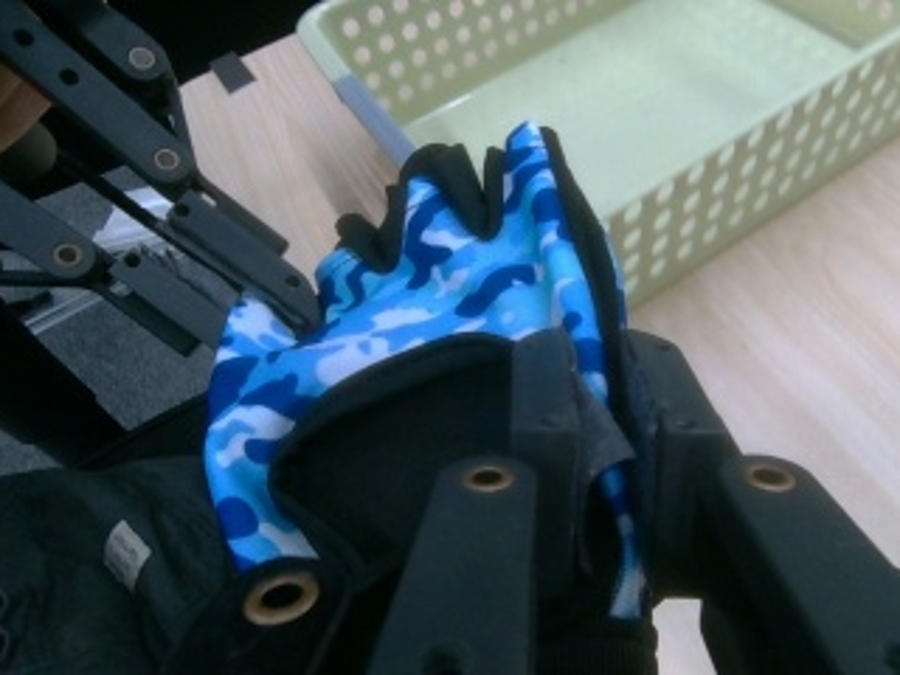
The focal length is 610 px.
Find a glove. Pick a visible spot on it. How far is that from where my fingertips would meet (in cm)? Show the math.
Where the fingertips would meet: pixel (581, 373), depth ≈ 11.2 cm
Glove: pixel (482, 260), depth ≈ 10.4 cm
Forward = object depth − fingertip depth = 10.4 − 11.2 = -0.8 cm
Right of the fingertips ≈ -1.7 cm
Down from the fingertips ≈ -2.0 cm
Distance = √(forward² + right² + down²) = √((-0.8)² + (-1.7)² + (-2.0)²) = 2.7 cm
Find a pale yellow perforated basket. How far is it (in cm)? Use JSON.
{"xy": [715, 102], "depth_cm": 34.8}
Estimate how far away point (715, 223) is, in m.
0.265
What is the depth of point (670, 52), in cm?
37.6
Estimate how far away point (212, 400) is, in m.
0.099
